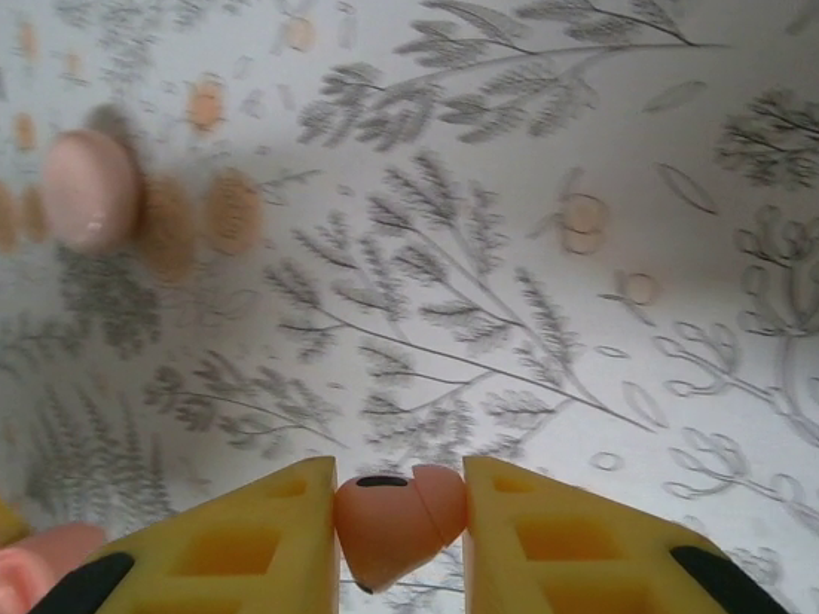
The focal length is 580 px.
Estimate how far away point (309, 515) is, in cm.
7.1
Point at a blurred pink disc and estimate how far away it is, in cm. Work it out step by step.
Location: (91, 191)
Edge pixels: (92, 130), (92, 251)
Apparent size = 251 - 130 = 121 px
Physical size ≈ 4.7 cm
Depth = focal length · physical size / apparent size = 580 · 4.7 / 121 = 22.5 cm
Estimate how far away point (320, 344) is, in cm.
18.2
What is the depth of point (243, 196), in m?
0.19
